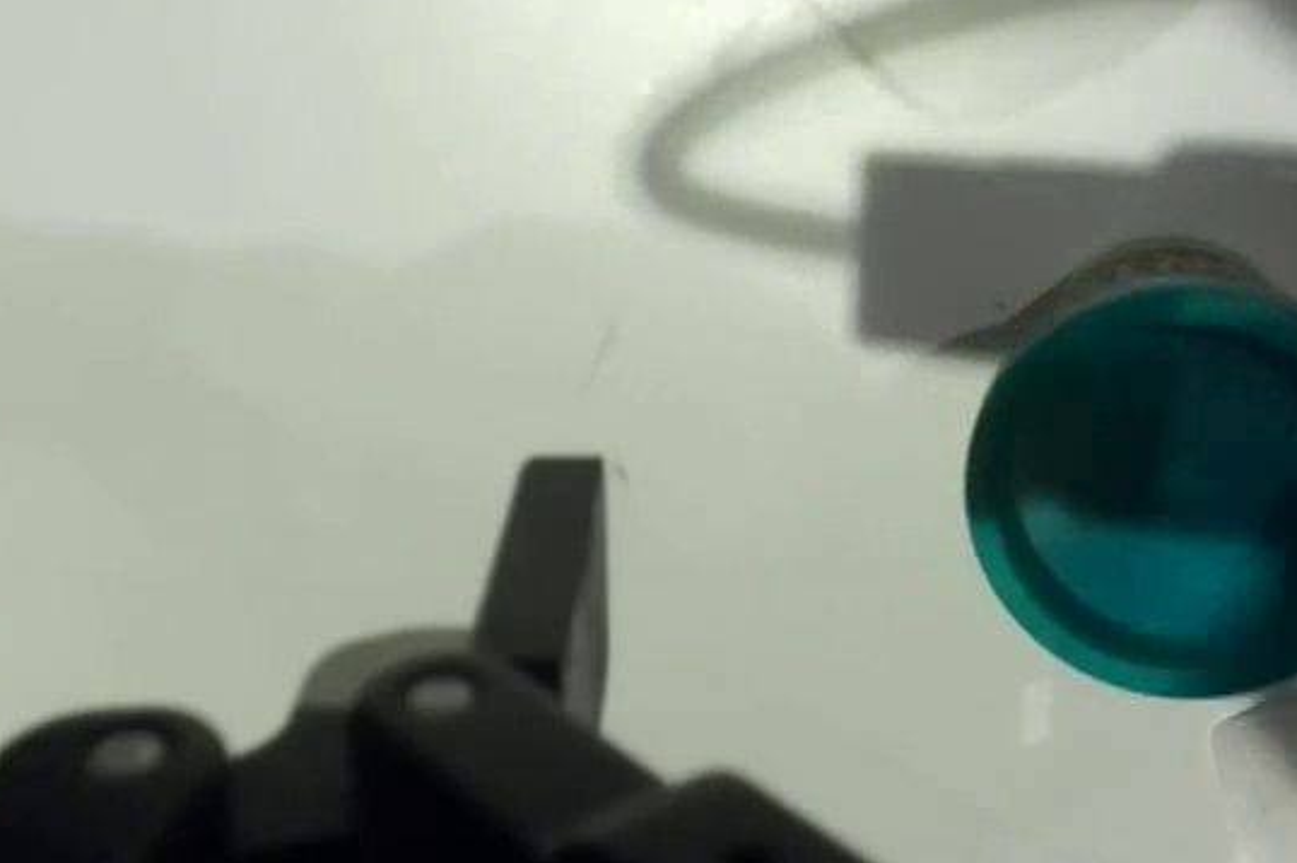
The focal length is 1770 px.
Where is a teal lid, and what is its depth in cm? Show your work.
Position in the image: (1189, 451)
Edge pixels: (1188, 283), (1188, 695)
Span in pixels = 695 - 283 = 412 px
Actual span ~ 5.0 cm
Distance = focal length * actual span / span in pixels = 1770 * 5.0 / 412 = 21.5 cm
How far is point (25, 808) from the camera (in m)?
0.102
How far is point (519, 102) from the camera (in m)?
0.270
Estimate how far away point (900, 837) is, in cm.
29.0
